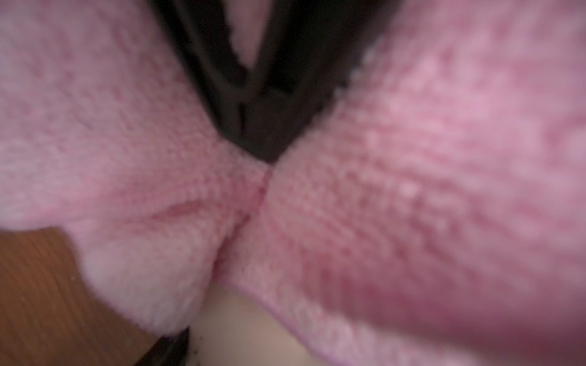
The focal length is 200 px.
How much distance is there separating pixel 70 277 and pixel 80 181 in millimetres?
92

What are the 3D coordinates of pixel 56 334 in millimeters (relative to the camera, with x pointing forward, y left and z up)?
(101, 116, -70)

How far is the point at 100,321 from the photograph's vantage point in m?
0.102

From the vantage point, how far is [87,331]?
0.333ft

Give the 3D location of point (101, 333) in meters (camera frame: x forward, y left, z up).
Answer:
(0.101, 0.093, -0.069)

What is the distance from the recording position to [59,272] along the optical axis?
0.355 ft

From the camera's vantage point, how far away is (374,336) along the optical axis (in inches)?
2.24

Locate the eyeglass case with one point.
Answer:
[250,332]

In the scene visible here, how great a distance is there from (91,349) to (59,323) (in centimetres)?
2.2

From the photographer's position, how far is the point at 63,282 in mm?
107

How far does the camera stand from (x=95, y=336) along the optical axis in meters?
0.101

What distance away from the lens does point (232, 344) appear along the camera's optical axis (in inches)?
3.52

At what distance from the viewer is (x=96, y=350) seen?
9.9cm

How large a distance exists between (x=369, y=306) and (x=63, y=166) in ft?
0.281
